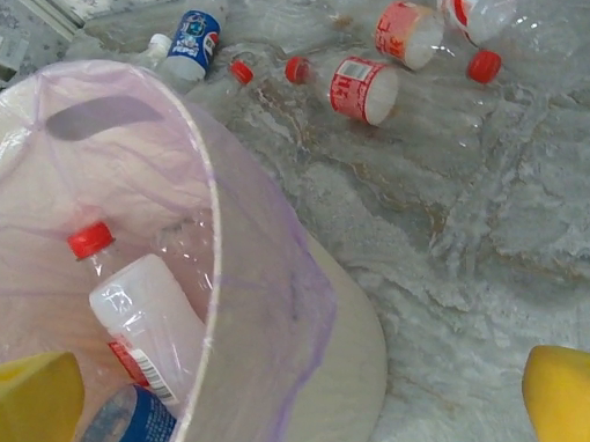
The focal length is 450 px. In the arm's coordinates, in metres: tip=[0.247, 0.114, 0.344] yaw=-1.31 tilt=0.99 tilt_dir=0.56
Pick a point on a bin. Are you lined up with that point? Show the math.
Bin: at (87, 141)
Going straight down, the gripper lands at: (474, 415)
Gap right in the image ≈ -0.189 m
Gap up in the image ≈ 0.164 m
Image right, in the arm's axes = (cos(yaw), sin(yaw)) = (cos(-1.31), sin(-1.31)) = (0.258, -0.966)
Image up, in the arm's axes = (-sin(yaw), cos(yaw)) = (0.966, 0.258)
Move = gap right × image right + gap up × image up = -0.189 × (0.258, -0.966) + 0.164 × (0.966, 0.258) = (0.110, 0.225) m
Target = tip + move = (0.247, 0.114) + (0.110, 0.225) = (0.357, 0.339) m
Length of the move = √(0.110² + 0.225²) = 0.250 m
Lined up (within 0.02 m)? 0.250 ≥ 0.02, so no
